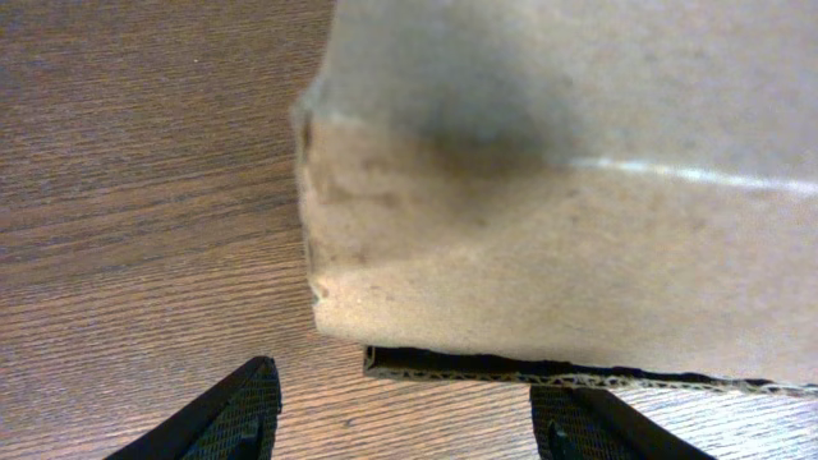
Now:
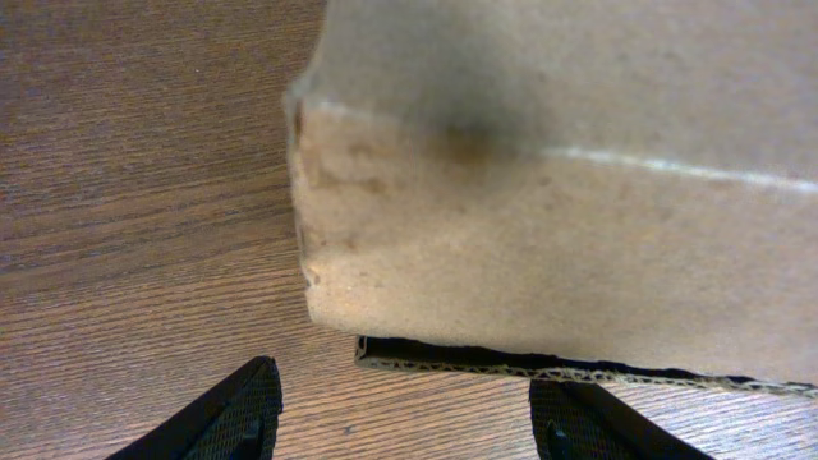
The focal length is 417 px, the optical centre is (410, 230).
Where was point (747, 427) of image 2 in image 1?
[749, 421]
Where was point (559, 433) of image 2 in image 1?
on the gripper
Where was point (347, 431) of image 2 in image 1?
[347, 424]
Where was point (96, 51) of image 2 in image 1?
[93, 41]
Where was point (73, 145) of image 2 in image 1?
[70, 136]
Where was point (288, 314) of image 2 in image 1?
[288, 307]
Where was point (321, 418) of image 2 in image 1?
[321, 411]
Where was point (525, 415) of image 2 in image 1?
[527, 409]
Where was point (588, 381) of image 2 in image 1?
on the gripper
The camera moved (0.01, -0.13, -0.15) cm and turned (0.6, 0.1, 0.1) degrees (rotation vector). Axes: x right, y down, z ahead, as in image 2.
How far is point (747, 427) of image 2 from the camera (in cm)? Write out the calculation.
In image 1: (749, 421)
Lens distortion: small
Corrected for the turn = (749, 421) rotated by (-0.6, -0.1, -0.1) degrees = (750, 425)
Shift in x = 750 - 747 = 3 px, too small to triangulate
Estimated depth ≈ 16.2 cm
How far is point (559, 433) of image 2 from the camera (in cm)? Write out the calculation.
In image 1: it moves with the camera, so can't triangulate
Estimated depth ≈ 8.1 cm
